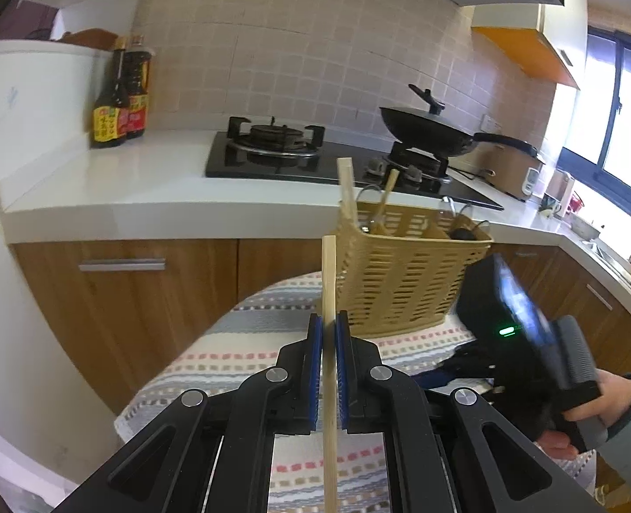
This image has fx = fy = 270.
Measured from the camera, the tan slotted utensil basket at (401, 280) is 27.0cm away.
Comparing how far the wooden chopstick at (329, 280) and the black pan at (432, 130) are from the camera, the farther is the black pan.
The estimated depth of the gas hob at (277, 148) from the camera is 53.3cm.
Going straight from the black pan at (432, 130) to the gas hob at (277, 148) covers 38.0cm.
From where the picture was taken, the white counter at (110, 183) is about 29.8cm away.
The striped cloth at (242, 360) has a depth from the camera of 26.5cm.
